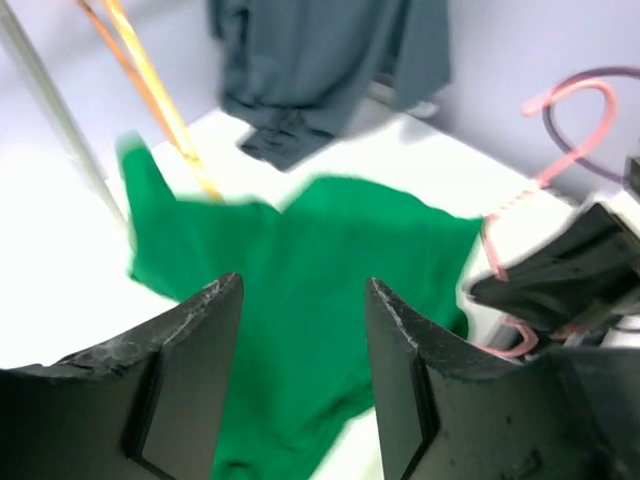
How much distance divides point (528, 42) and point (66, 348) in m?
0.866

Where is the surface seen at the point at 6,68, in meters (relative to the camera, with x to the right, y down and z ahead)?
(-0.425, -0.234, 0.564)

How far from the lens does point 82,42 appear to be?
0.620 m

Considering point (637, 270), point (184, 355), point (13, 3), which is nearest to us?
point (184, 355)

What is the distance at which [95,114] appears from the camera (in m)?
0.697

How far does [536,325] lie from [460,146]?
561 millimetres

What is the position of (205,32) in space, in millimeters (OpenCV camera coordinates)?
(-214, -387, 780)

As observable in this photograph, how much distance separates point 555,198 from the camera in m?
0.776

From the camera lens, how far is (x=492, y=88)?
765 mm

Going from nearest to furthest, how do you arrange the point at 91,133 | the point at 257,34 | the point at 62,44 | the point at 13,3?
the point at 13,3 → the point at 62,44 → the point at 91,133 → the point at 257,34

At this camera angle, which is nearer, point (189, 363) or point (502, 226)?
point (189, 363)

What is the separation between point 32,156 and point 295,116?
462mm

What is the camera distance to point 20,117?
61.0cm

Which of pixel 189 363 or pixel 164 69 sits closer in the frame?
pixel 189 363

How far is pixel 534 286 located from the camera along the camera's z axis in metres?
0.330

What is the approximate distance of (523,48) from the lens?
0.686 metres

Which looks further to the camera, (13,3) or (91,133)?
(91,133)

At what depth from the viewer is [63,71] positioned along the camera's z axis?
622mm

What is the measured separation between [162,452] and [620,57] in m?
0.767

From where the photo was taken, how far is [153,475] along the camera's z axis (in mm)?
78

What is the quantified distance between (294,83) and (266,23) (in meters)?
0.115

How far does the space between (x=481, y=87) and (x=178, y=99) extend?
57.5 centimetres

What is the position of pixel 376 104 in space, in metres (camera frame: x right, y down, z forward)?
(0.122, -0.293, 0.912)
